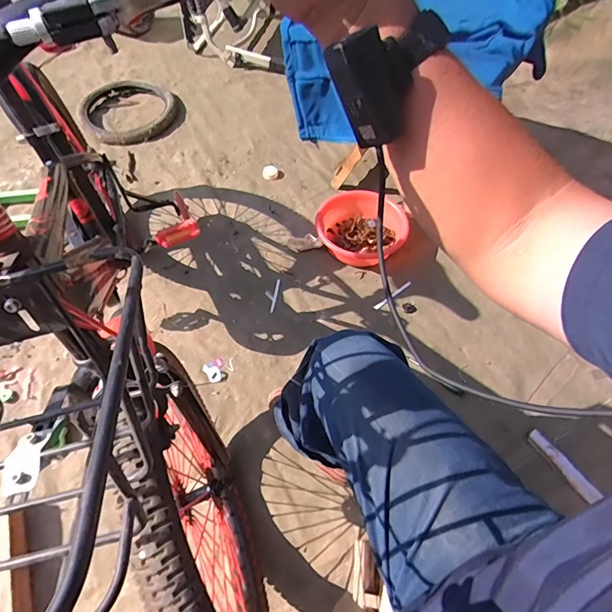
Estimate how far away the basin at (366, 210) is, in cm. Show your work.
Edges: (315, 228), (410, 228)
Actual span ≈ 29.2 cm
Apparent span = 410 − 315 = 95 px
Focal length ≈ 400 px
Depth = focal length × actual span / apparent span = 400 × 29.2 / 95 = 122.9 cm
